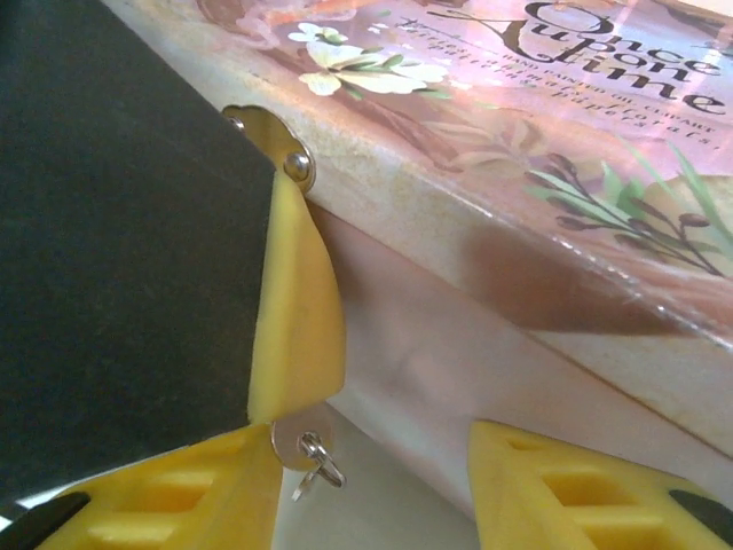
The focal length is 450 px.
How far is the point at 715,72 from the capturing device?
11.7cm

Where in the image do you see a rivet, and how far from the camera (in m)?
(298, 166), 0.081 m

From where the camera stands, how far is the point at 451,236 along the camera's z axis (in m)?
0.070

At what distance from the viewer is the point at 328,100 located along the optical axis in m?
0.080

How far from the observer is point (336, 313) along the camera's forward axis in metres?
0.078

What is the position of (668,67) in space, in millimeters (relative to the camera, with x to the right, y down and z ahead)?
(79, -56, 117)

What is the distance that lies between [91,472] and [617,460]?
0.073 meters

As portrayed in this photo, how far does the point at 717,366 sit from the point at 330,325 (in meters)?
0.053

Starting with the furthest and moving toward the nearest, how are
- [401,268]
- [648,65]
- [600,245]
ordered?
[648,65], [401,268], [600,245]

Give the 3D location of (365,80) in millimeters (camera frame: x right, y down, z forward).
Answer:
(0, -39, 88)

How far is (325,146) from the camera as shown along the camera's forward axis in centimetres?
7.7

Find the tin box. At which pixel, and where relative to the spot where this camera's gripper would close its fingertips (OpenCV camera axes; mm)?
[515, 125], offset (26, -63, -10)

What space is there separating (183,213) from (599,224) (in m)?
0.056

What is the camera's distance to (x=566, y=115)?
3.51 inches

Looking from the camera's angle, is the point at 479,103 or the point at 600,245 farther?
the point at 479,103

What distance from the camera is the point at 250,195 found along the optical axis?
0.061m

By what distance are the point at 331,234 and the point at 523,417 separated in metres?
0.050

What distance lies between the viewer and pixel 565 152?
78 mm

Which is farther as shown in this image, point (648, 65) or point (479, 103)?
point (648, 65)

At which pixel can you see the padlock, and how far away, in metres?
(300, 445), 0.089 metres
